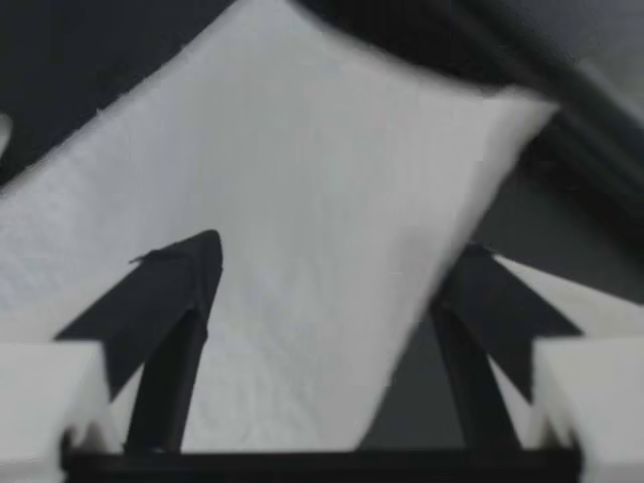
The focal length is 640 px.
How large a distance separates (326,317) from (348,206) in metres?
0.047

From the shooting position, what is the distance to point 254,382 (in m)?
0.241

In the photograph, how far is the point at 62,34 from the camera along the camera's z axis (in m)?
0.246

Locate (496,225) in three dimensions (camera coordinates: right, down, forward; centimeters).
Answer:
(8.0, -1.1, 28.9)

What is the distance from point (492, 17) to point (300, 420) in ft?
0.593

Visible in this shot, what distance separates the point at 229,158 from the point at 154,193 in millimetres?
33

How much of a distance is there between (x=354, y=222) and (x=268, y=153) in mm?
46

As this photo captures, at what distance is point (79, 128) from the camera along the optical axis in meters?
0.240

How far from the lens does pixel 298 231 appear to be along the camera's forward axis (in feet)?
0.848

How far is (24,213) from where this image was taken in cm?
22.7

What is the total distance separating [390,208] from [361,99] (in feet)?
0.162

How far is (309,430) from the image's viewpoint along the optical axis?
244 millimetres

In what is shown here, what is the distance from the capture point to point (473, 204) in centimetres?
28.6

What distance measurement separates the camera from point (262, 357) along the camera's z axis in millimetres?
244

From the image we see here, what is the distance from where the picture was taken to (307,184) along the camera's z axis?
26.3 centimetres

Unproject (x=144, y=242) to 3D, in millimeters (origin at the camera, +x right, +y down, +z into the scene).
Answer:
(-65, -3, 238)

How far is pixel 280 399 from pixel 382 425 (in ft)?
0.146

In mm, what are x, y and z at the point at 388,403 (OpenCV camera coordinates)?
(28, 61, 259)
